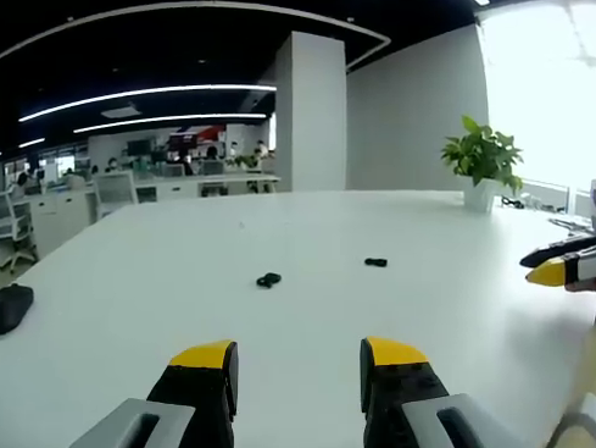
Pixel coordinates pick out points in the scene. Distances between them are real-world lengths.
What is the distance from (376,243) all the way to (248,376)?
35.5 cm

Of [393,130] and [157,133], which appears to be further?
[157,133]

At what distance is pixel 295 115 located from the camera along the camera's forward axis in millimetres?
2736

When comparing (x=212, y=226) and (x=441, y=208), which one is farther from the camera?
(x=441, y=208)

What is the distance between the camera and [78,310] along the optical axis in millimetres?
199

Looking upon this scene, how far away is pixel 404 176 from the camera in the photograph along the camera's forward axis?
288.6 cm

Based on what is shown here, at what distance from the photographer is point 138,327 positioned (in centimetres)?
19.8

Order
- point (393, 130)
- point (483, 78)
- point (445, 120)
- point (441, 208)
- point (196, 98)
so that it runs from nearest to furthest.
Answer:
point (441, 208) → point (483, 78) → point (445, 120) → point (393, 130) → point (196, 98)

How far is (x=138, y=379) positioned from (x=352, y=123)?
3994 mm

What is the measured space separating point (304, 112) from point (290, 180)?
80.3 cm

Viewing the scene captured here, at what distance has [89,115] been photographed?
12.856ft

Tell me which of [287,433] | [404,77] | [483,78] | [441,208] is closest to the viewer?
[287,433]

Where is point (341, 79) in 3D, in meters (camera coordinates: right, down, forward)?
(0.543, -1.735, 2.743)

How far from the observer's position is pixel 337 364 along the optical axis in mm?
174

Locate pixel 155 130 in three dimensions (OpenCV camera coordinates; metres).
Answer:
(-3.079, -2.035, 4.703)

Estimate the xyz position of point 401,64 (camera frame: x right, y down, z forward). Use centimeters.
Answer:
(128.9, -194.9, 253.6)

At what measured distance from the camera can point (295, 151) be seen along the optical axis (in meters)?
2.856

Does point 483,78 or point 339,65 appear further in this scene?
point 339,65

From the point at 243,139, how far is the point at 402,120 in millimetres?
3548

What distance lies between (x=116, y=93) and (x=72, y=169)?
186.5 centimetres

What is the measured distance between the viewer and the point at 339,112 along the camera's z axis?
9.365 ft

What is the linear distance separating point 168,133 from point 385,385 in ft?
19.266

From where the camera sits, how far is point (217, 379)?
0.073 metres
